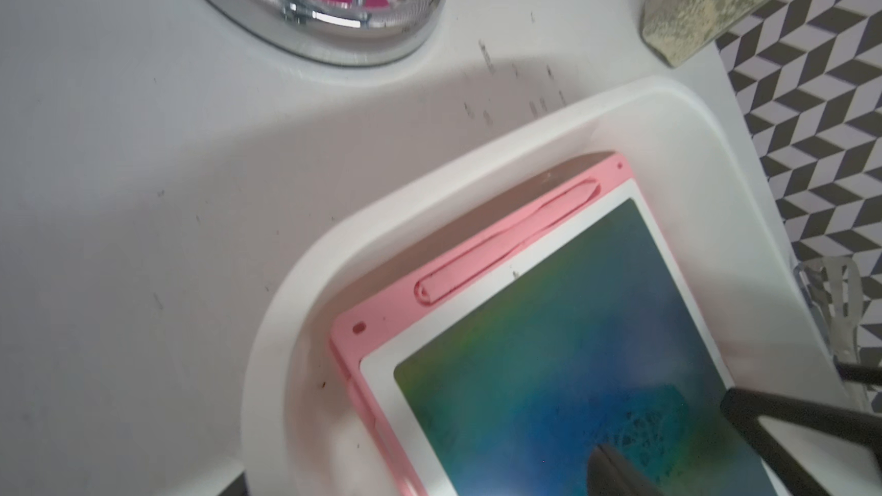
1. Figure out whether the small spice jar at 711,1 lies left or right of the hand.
right
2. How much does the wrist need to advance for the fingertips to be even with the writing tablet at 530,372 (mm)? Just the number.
46
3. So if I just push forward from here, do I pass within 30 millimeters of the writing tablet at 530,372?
No
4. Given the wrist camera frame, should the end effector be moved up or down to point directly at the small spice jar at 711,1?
up
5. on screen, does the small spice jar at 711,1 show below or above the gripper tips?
Above
